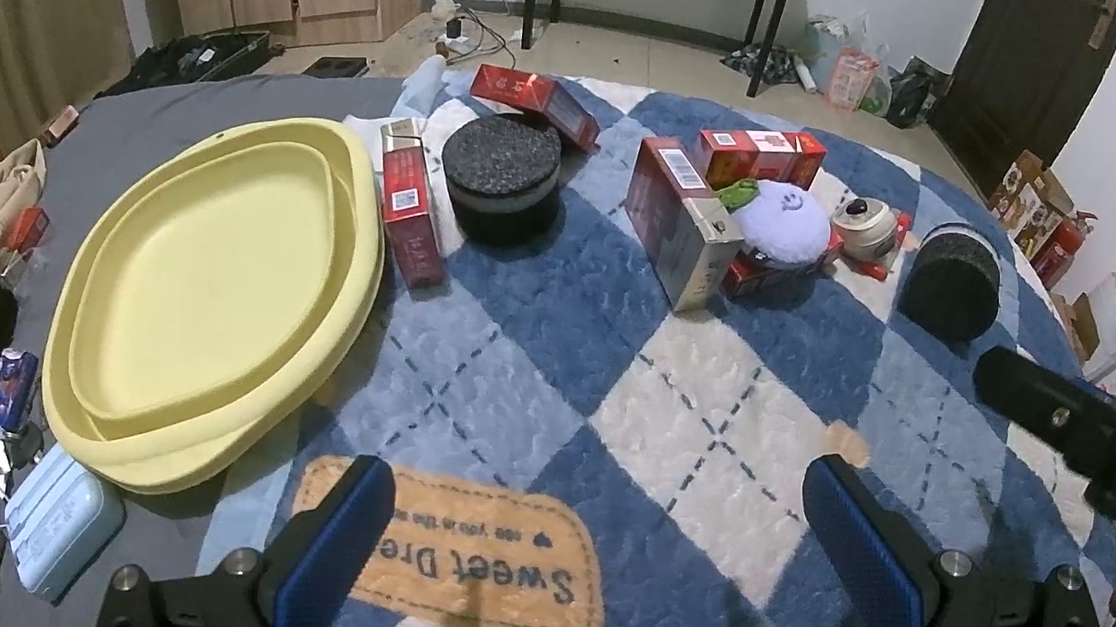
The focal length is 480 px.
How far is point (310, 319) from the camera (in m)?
0.188
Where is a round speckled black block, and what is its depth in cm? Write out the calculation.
Pixel: (499, 163)
Edge pixels: (446, 179), (558, 179)
Apparent size = 558 - 446 = 112 px
Physical size ≈ 5.7 cm
Distance = focal length × physical size / apparent size = 480 × 5.7 / 112 = 24.4 cm
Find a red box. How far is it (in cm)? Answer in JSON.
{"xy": [407, 199], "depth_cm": 20.3}
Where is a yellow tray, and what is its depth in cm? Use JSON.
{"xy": [207, 287], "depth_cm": 21.8}
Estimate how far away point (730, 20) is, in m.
1.605
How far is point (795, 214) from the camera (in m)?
0.235
